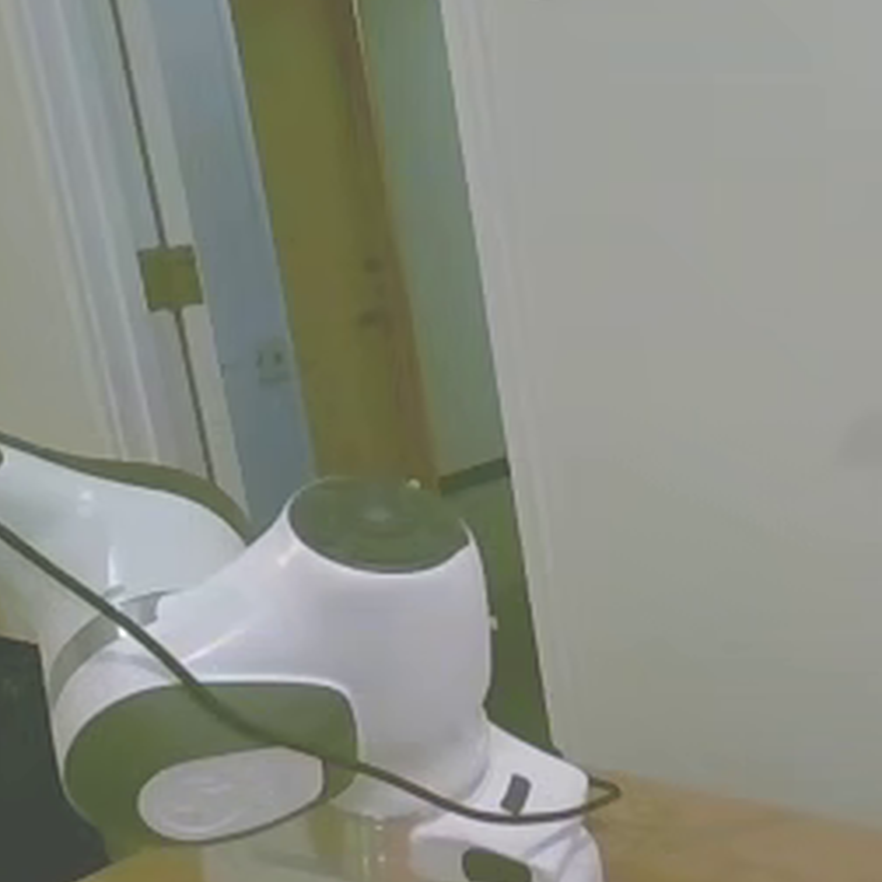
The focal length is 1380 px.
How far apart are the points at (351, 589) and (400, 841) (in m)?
0.14
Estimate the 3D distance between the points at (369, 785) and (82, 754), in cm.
11.9
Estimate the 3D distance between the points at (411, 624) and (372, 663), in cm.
2.2
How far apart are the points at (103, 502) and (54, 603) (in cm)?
4.8
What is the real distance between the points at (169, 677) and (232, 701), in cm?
2.4
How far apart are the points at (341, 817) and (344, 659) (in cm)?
9.7
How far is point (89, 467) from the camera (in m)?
0.59
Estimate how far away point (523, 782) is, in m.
0.63
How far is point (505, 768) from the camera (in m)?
0.63
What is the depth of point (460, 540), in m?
0.54
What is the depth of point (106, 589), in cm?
54.7
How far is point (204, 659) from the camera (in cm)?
51.3
